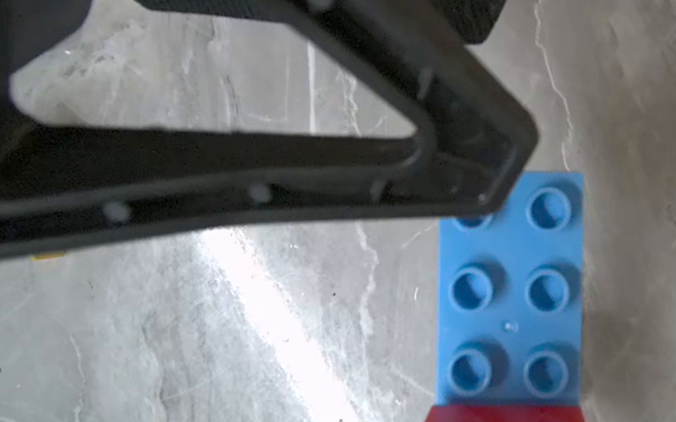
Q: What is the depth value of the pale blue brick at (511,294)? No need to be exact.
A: The depth is 11 cm.
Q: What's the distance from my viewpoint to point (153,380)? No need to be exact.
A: 26 cm, roughly.
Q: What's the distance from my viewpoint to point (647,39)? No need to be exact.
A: Depth: 19 cm.
